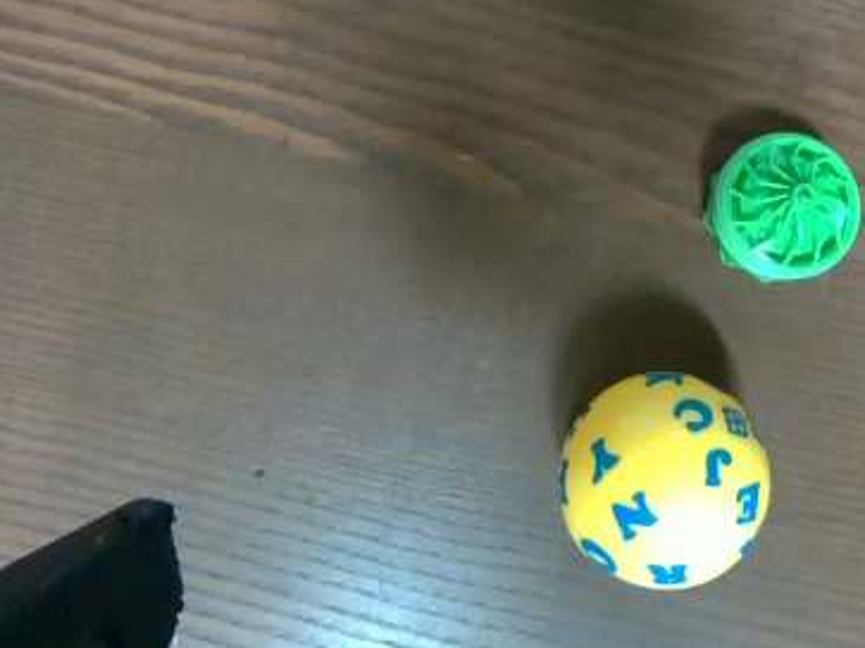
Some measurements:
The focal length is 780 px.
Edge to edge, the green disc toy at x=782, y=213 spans 5.2cm.
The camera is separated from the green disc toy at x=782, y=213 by 26.4cm.
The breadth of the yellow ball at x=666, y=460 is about 6.1cm.
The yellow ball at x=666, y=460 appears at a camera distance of 21.9cm.
